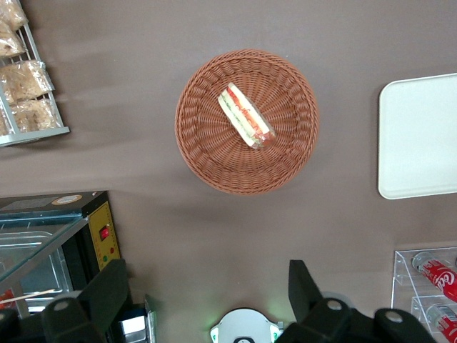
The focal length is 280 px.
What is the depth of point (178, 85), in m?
0.60
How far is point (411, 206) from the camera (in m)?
0.66
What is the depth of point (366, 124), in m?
0.61
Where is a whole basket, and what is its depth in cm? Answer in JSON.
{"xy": [215, 151], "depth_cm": 62.5}
